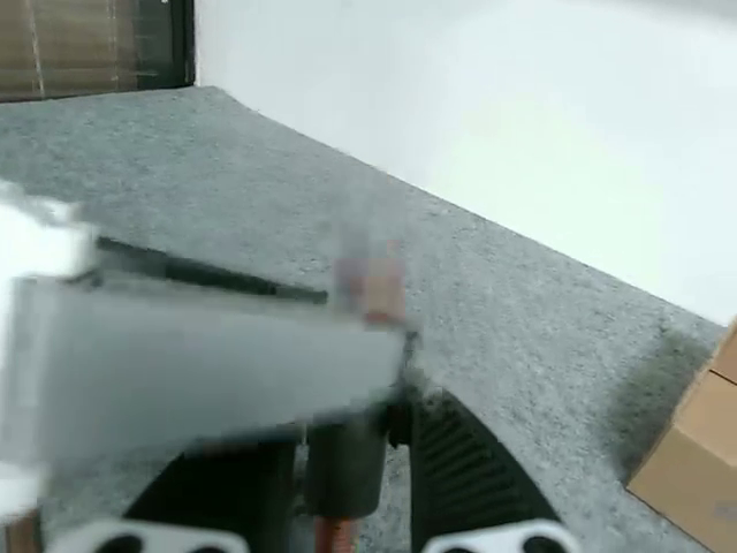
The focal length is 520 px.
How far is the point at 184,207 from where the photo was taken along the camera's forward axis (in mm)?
429

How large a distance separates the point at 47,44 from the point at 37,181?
0.293 meters

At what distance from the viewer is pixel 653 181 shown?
0.417 meters

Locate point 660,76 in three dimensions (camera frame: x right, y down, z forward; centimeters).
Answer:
(20.9, -15.0, 39.0)

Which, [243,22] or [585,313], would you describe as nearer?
[585,313]

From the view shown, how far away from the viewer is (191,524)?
7.6 centimetres

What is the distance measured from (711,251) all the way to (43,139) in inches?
23.49

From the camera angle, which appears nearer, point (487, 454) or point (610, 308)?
point (487, 454)

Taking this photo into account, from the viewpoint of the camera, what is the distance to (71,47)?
0.630 metres

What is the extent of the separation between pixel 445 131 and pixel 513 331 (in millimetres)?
239

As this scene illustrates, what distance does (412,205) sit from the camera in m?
0.512

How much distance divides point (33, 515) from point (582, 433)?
0.263 m

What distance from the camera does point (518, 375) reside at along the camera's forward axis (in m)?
0.323

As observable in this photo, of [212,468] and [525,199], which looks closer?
[212,468]

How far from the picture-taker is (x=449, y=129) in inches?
20.12

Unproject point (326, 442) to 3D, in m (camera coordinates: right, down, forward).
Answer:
(-0.013, 0.038, 0.119)

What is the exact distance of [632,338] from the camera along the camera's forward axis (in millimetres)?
382

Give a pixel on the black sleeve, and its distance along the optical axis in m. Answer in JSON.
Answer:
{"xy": [343, 466], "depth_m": 0.119}
